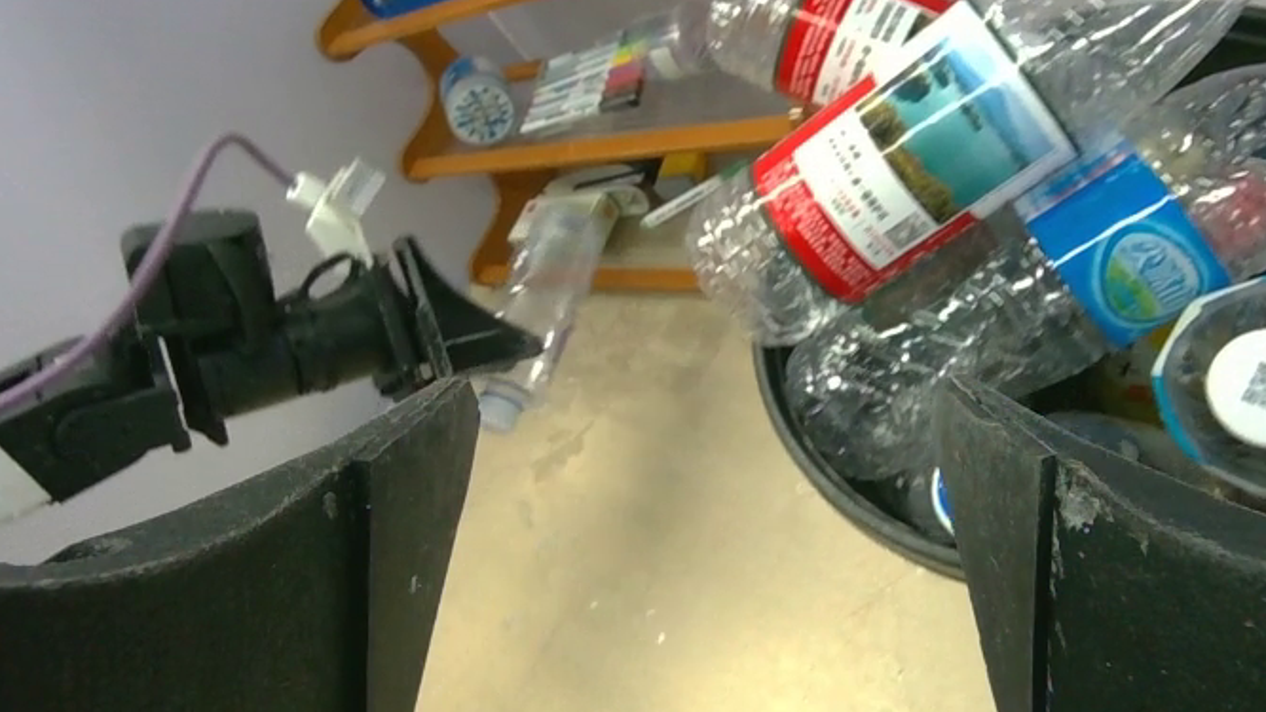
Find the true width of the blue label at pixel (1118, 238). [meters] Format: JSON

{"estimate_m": 0.038}

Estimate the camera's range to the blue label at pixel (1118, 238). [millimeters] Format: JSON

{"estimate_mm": 246}

